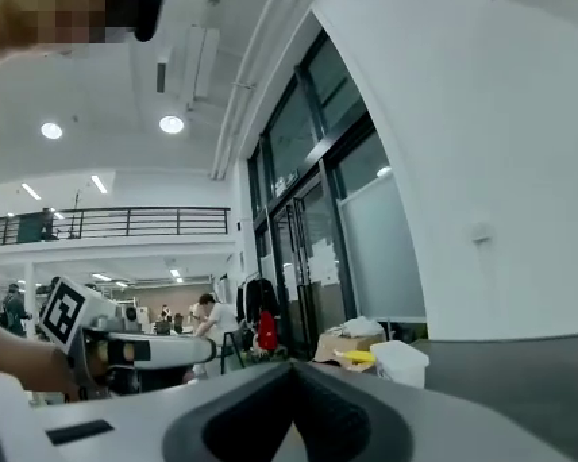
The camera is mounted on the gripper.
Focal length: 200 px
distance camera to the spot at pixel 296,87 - 325.7cm
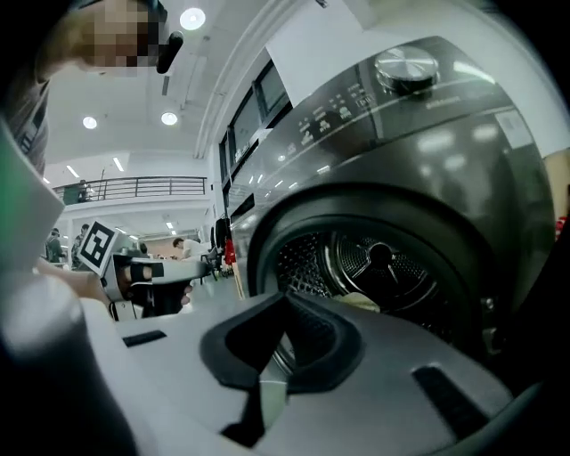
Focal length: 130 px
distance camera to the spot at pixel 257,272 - 31.8cm
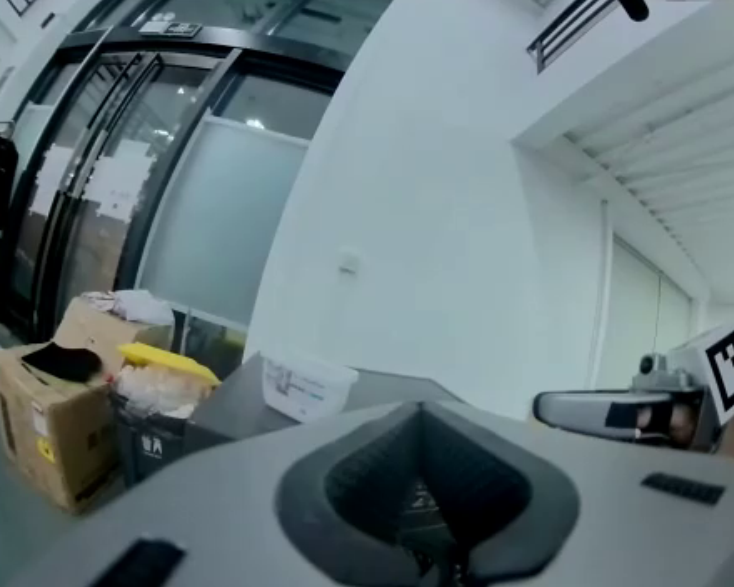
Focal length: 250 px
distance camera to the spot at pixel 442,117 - 129.0cm
